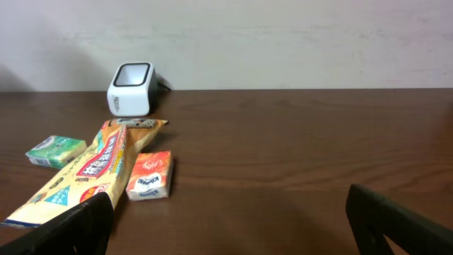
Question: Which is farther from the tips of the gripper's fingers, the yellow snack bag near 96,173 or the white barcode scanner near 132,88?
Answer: white barcode scanner

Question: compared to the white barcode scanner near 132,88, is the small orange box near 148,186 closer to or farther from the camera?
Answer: closer

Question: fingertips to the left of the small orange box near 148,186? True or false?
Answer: False.

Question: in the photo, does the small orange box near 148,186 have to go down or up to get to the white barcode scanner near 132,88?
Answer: up

